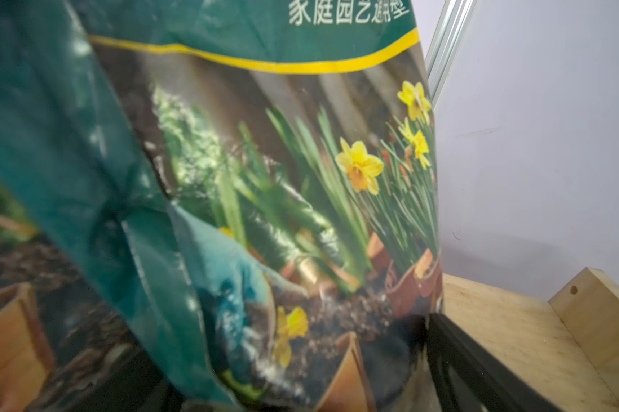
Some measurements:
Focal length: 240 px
The gap between the jaw tips and the bag at (276,169) is about 6 centimeters.
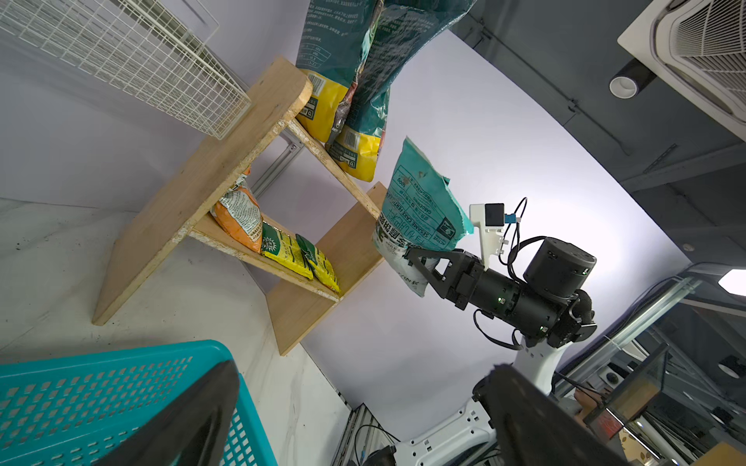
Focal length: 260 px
The gap between the jaw tips and the orange bag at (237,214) is about 42 centimeters.
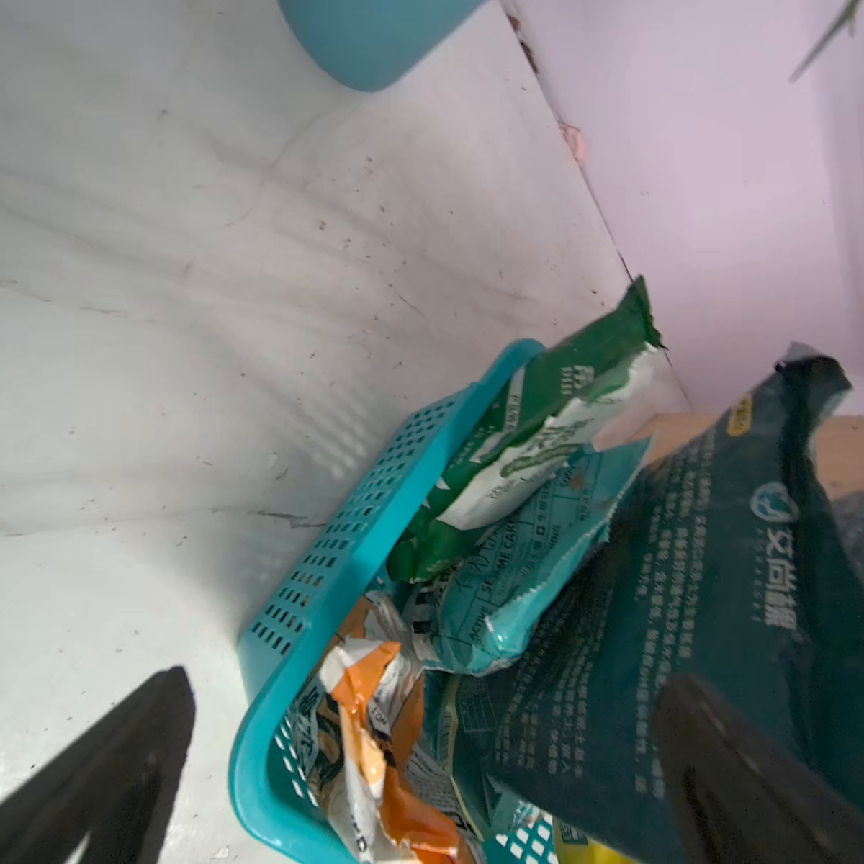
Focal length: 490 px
The gap between the jaw tips and the green fertilizer bag at (555,415) is about 12 centimeters.
